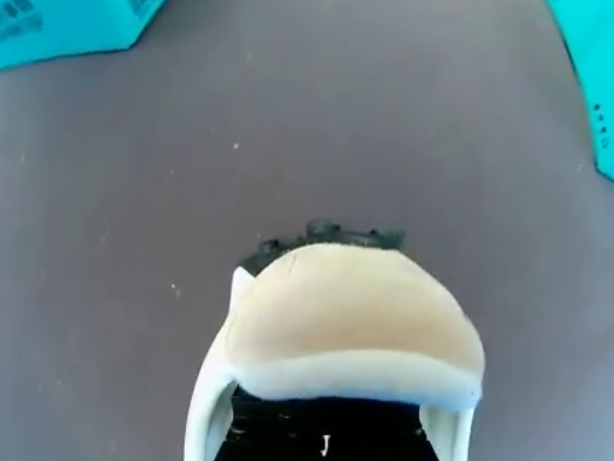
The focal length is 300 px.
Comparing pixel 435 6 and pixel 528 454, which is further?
pixel 435 6

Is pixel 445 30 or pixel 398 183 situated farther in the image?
pixel 445 30

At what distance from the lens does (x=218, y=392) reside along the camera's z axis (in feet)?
0.210

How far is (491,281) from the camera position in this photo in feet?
0.517

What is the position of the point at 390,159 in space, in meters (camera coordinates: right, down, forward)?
(0.047, -0.041, 0.166)

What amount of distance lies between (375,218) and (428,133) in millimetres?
66

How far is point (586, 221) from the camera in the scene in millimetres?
168

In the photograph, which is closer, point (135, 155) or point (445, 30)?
point (135, 155)

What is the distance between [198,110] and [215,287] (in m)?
0.105

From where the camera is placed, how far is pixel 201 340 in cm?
14.7

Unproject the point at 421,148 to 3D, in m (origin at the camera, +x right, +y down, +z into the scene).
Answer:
(0.068, -0.050, 0.168)

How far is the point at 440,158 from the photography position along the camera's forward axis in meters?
0.168

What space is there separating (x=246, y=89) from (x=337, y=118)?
0.059 metres

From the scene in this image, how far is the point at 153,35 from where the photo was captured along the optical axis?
6.91 inches

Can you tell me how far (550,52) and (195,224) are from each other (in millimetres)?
364

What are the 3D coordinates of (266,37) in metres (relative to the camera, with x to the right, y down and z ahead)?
(-0.030, -0.132, 0.177)

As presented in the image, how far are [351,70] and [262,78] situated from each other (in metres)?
0.057

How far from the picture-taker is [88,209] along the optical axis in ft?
0.508

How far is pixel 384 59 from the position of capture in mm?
177

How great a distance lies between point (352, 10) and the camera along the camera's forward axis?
184 millimetres

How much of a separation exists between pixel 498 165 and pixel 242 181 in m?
0.164
